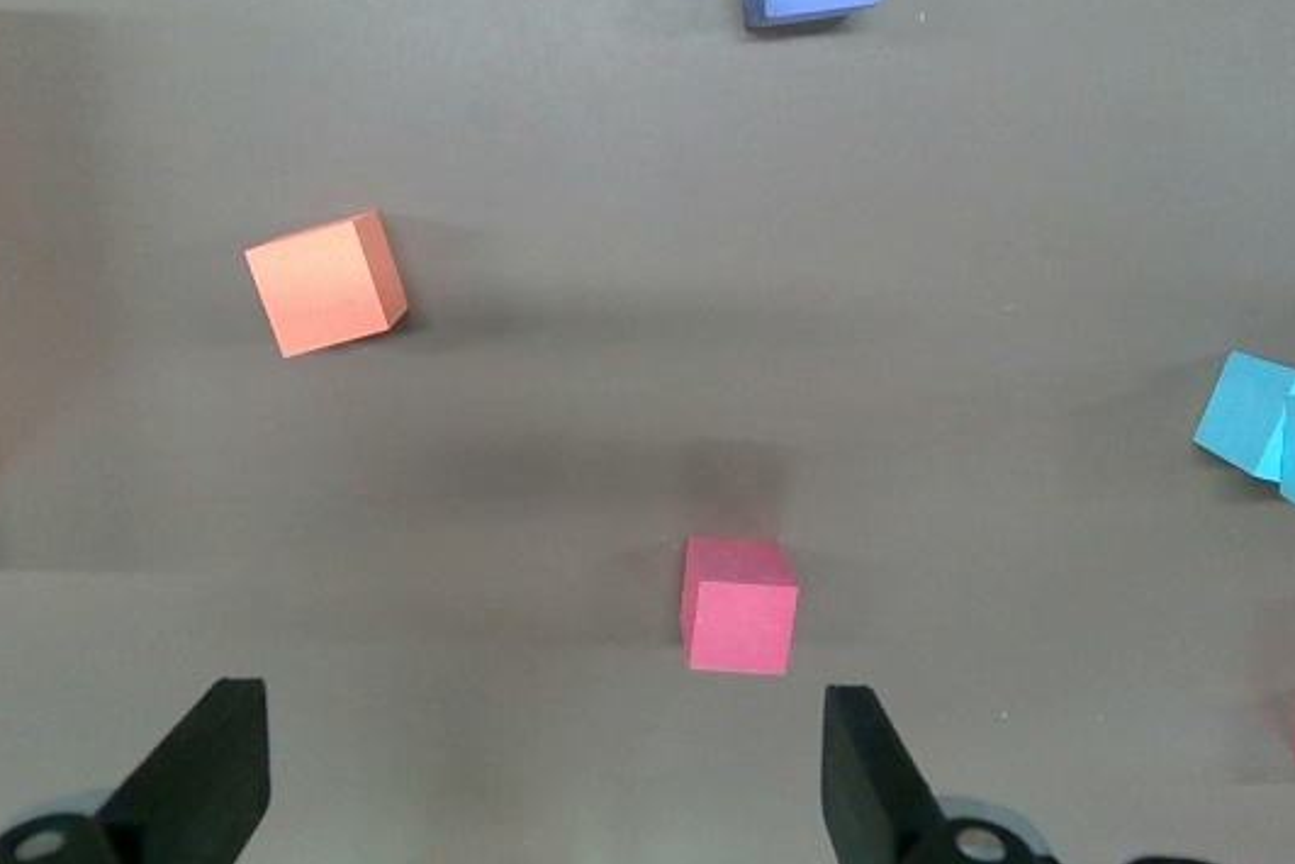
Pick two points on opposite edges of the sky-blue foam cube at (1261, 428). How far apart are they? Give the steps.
Physical size ≈ 6.3 cm
Endpoints: (1244, 469), (1286, 368)
Size in the image = sqrt((1286 - 1244)^2 + (469 - 368)^2) = 109 px
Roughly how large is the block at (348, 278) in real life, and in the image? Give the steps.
Physical size ≈ 7.5 cm
Endpoints: (264, 306), (396, 263)
Size in the image = sqrt((396 - 264)^2 + (306 - 263)^2) = 139 px
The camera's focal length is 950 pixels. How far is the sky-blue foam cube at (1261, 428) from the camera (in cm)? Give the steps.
Distance from the camera = focal length * physical size / size in the image = 950 * 6.3 / 109 = 54.9 cm
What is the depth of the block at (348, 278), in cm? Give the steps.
Distance from the camera = focal length * physical size / size in the image = 950 * 7.5 / 139 = 51.3 cm
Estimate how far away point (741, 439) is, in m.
0.584
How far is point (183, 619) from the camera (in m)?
0.603
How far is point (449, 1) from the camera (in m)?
0.514
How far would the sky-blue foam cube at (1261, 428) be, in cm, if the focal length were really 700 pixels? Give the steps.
Distance from the camera = focal length * physical size / size in the image = 700 * 6.3 / 109 = 40.5 cm
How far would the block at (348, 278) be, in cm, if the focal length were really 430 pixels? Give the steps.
Distance from the camera = focal length * physical size / size in the image = 430 * 7.5 / 139 = 23.2 cm
